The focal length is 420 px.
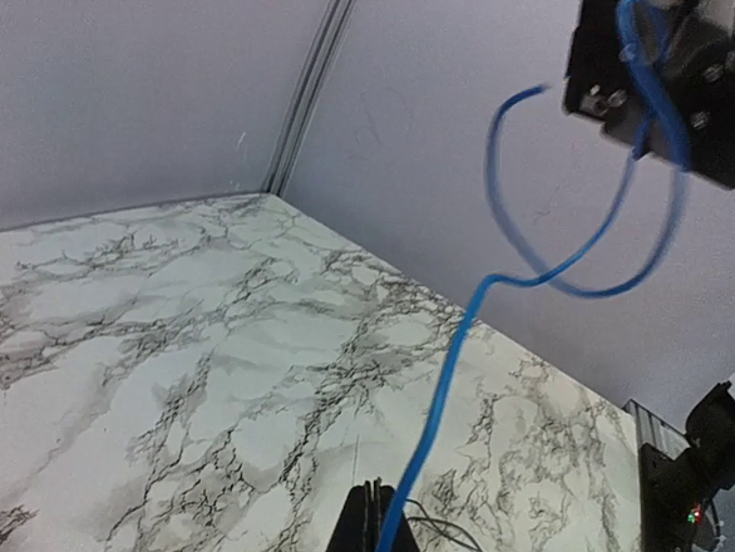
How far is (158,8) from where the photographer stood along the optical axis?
1.301ft

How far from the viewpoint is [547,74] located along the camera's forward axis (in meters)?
0.525

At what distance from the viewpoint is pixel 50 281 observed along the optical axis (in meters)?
0.322

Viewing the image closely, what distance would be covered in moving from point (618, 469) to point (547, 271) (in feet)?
0.994

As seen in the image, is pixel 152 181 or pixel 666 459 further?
pixel 152 181

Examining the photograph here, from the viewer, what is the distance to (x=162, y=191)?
0.563 m

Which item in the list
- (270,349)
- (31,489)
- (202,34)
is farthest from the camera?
(202,34)

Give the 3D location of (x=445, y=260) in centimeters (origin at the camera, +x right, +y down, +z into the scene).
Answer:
(12.4, -2.5, 66.4)

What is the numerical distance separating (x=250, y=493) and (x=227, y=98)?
542 mm

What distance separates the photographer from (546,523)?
0.294 metres

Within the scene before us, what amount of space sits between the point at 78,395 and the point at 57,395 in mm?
16

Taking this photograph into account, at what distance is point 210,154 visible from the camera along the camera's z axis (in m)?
0.607

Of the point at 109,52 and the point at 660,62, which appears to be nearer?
the point at 660,62

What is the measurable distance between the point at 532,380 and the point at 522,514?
229 millimetres

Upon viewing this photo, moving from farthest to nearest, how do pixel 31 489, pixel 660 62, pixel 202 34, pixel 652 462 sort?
pixel 202 34
pixel 652 462
pixel 31 489
pixel 660 62

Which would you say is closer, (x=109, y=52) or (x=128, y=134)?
(x=109, y=52)

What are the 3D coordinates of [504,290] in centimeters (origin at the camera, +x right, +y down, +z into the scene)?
(21.1, 2.2, 62.8)

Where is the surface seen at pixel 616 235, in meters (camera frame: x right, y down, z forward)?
(0.353, -0.059, 0.530)

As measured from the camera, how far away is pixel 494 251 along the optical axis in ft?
2.045

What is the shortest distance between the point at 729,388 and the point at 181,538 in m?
0.494

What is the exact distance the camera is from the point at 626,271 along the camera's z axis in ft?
1.745

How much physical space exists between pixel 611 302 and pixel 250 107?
0.631 meters

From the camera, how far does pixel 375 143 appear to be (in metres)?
0.679
